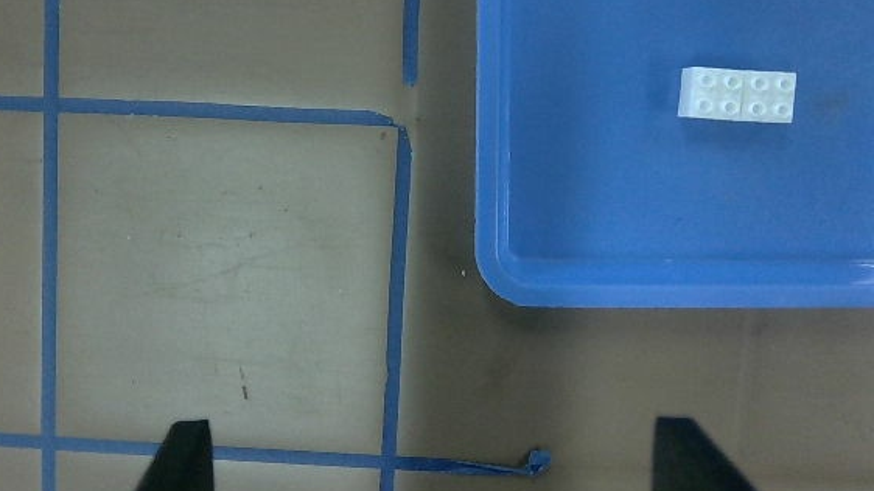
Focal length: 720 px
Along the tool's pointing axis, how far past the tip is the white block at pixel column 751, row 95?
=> Something like 30 cm.
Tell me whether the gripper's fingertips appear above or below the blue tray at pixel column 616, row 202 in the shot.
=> In the shot, the gripper's fingertips are below the blue tray at pixel column 616, row 202.
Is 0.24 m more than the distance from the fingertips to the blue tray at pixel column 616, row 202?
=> No
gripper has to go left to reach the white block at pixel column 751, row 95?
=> No
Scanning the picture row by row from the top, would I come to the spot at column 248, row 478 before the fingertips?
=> No.
